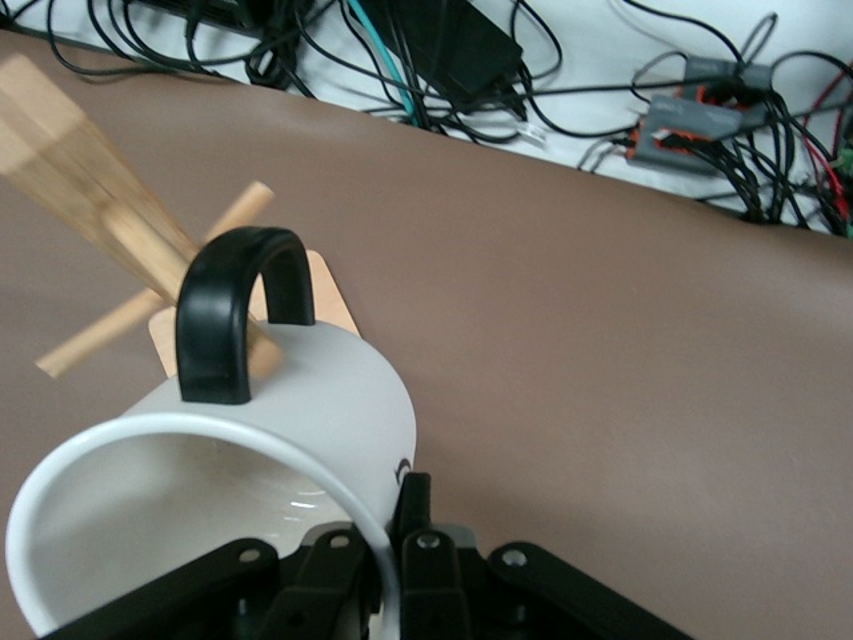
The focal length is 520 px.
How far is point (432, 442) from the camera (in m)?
0.450
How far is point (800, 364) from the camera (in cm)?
49.7
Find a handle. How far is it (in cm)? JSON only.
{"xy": [228, 310], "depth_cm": 11.0}
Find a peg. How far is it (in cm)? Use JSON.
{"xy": [109, 331], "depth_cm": 22.8}
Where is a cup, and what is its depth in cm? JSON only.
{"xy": [287, 434], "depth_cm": 11.2}
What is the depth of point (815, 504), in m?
0.466
